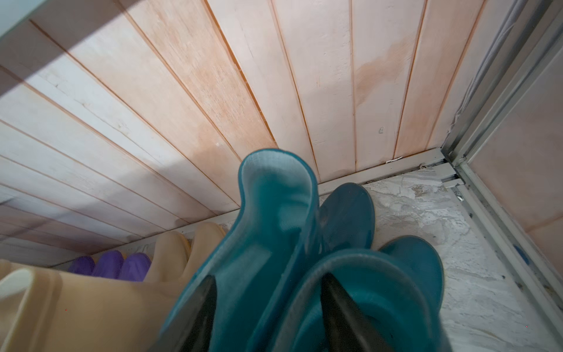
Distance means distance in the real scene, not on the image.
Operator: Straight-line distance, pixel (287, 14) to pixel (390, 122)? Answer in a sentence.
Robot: It's about 20.5 cm.
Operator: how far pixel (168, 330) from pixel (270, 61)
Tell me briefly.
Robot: approx 21.0 cm
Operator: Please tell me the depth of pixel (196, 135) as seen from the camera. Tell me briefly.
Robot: Roughly 27.6 cm from the viewpoint.
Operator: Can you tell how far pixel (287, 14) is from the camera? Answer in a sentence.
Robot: It's roughly 17.0 cm from the lens.
